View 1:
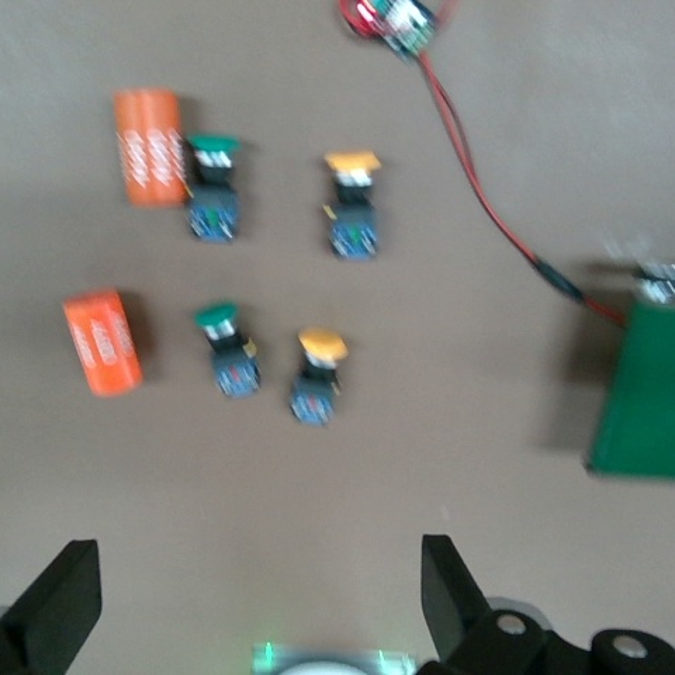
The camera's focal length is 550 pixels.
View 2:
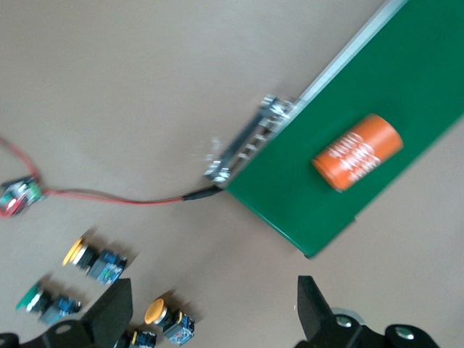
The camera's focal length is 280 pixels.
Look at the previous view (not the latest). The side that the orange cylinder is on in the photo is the left.
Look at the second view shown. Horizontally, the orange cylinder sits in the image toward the right.
